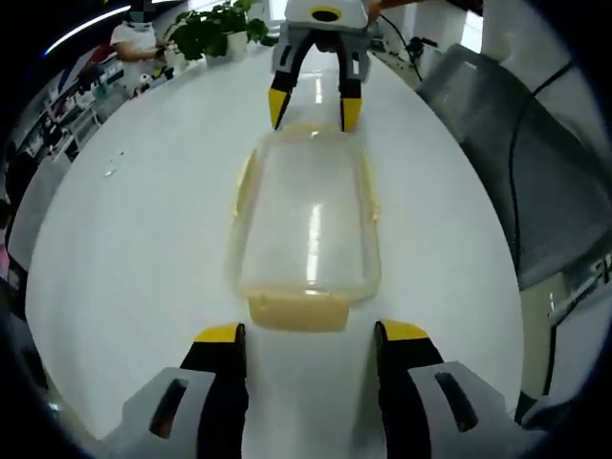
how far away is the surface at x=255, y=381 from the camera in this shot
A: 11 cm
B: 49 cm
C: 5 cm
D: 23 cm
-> A
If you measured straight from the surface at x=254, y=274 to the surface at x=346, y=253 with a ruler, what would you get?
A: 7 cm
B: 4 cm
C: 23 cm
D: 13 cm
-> A
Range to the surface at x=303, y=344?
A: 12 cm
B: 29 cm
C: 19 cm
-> A
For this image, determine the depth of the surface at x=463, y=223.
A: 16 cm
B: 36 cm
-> A
